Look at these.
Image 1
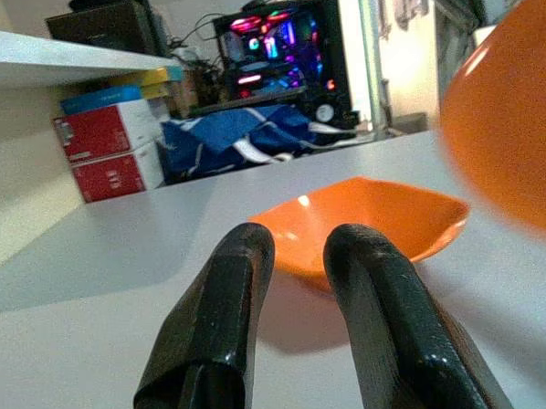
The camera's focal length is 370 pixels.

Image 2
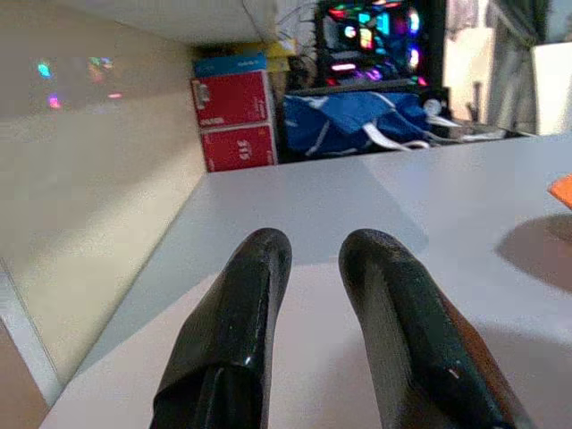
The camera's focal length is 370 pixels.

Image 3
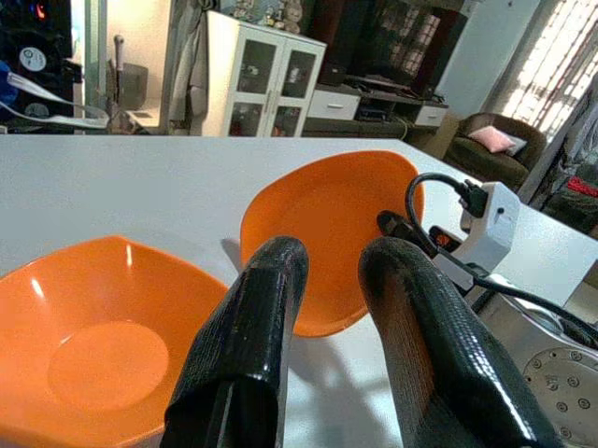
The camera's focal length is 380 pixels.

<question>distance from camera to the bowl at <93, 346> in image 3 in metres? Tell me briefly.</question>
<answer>Approximately 0.32 m.</answer>
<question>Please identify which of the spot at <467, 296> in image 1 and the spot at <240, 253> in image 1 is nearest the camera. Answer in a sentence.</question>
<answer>The spot at <240, 253> in image 1 is nearer the lens.</answer>
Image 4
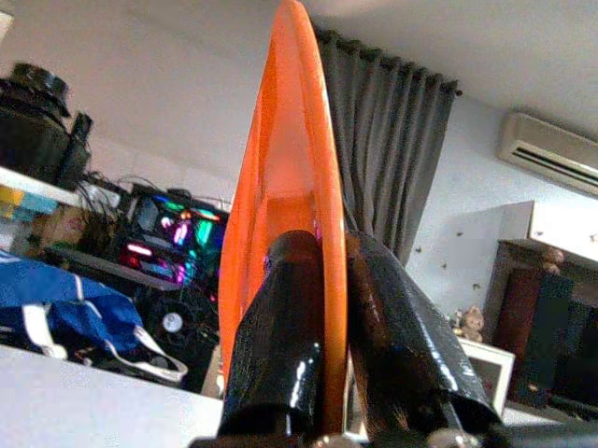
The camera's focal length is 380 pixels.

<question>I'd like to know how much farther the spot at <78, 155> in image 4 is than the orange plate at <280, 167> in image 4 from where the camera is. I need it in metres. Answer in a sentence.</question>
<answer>I'd say 1.00 m.</answer>
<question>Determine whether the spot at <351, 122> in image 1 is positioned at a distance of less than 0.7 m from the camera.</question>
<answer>No.</answer>
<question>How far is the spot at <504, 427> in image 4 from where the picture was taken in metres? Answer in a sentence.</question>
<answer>It's 0.06 m away.</answer>
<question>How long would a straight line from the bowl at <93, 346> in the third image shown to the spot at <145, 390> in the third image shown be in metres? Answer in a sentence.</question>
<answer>The distance is about 0.06 m.</answer>
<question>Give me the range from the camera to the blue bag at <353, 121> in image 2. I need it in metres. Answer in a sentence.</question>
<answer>The depth is 0.87 m.</answer>
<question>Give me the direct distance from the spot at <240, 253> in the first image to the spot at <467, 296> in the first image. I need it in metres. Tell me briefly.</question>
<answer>Straight line: 0.27 m.</answer>
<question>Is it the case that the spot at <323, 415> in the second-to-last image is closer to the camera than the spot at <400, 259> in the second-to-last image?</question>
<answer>No.</answer>
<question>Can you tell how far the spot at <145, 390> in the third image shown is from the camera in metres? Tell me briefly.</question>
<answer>0.30 m or so.</answer>
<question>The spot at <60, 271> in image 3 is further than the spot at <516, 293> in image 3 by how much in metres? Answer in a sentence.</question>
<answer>The spot at <60, 271> in image 3 is farther by 0.05 m.</answer>
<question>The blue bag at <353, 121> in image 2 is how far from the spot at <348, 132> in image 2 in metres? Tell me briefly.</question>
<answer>Around 0.03 m, point to point.</answer>
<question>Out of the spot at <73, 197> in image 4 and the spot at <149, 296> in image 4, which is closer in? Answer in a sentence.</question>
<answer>That would be the spot at <149, 296> in image 4.</answer>
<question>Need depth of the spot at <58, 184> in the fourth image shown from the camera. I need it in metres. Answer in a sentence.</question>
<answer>The depth is 1.08 m.</answer>
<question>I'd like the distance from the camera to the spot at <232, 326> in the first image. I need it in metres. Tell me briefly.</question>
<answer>About 0.06 m.</answer>
